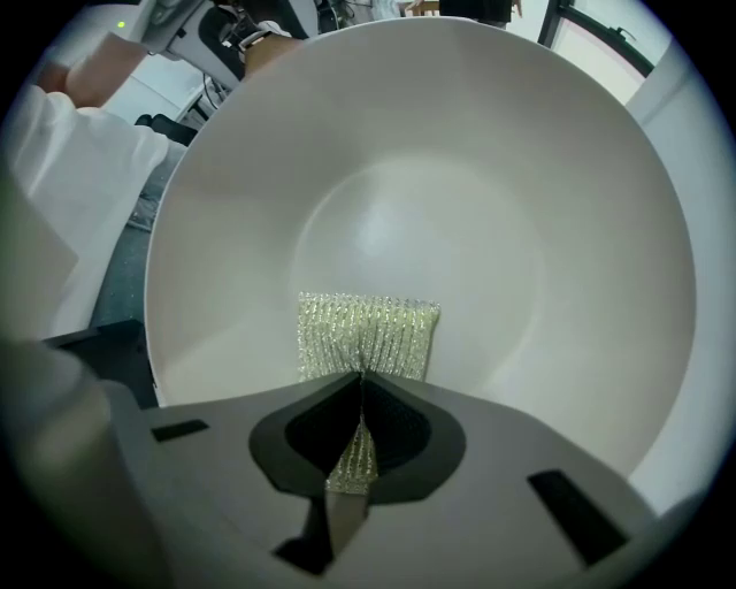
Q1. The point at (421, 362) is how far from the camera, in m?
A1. 0.121

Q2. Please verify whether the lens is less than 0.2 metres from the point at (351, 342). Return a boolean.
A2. true

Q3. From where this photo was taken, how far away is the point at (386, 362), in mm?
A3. 120

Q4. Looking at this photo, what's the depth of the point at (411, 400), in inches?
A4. 2.9

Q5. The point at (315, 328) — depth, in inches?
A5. 4.9

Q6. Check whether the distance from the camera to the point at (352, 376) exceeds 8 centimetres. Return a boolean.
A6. true

